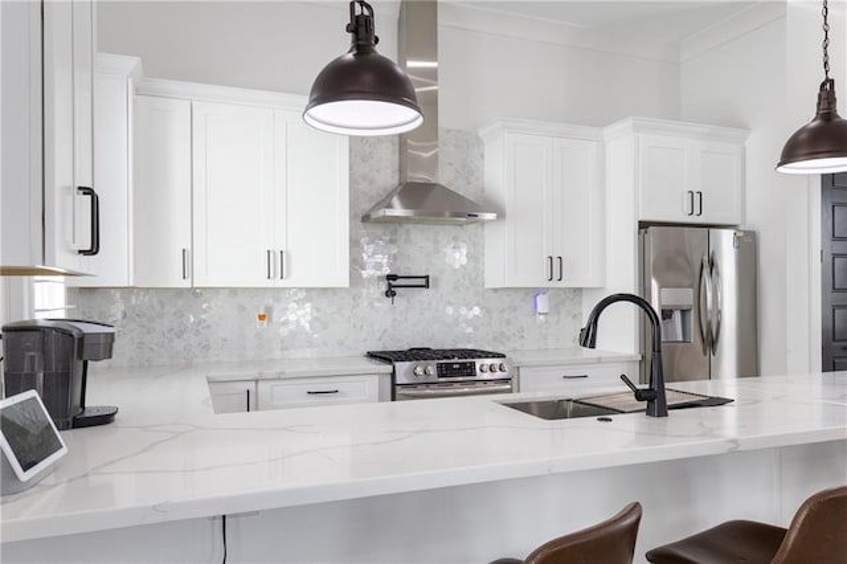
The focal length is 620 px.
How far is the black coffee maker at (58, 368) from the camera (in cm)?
167.8
